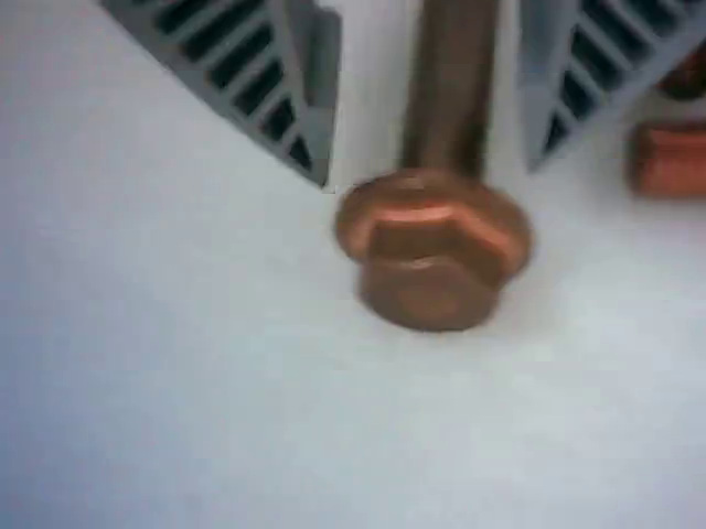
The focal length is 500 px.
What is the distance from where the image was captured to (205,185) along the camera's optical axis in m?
0.14

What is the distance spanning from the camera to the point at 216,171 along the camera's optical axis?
0.14 meters

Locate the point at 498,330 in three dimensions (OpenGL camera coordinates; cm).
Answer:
(4.4, -2.0, -15.2)

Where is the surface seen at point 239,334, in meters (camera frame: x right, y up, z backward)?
(-0.036, -0.022, -0.161)

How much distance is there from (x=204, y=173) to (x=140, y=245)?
3.1 cm

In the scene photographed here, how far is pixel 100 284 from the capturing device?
15.7cm

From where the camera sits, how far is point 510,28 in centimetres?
11.9

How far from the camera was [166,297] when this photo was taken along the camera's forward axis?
157 mm

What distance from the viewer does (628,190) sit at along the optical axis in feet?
0.43

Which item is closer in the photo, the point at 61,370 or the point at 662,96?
the point at 662,96

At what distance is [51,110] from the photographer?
136 mm

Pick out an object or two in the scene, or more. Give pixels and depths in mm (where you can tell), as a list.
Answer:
- white sheet (167,365): 167 mm
- copper bolt (432,248)

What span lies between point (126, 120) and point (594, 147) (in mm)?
124

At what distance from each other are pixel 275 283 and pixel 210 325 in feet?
0.09

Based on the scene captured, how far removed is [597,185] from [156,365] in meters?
0.15

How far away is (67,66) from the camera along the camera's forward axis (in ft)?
0.43
